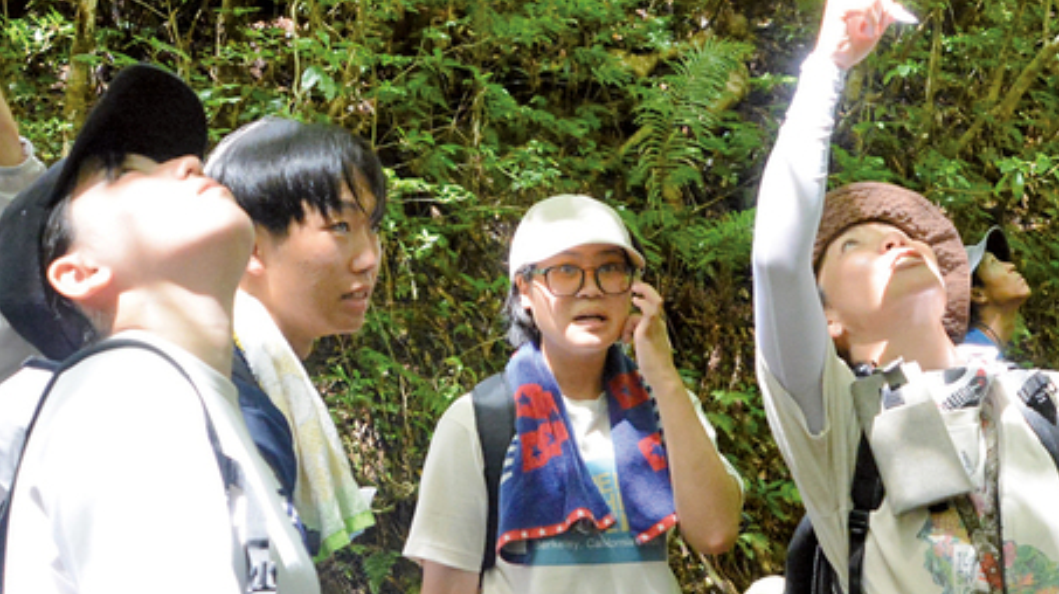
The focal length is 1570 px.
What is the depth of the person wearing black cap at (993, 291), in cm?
402.7
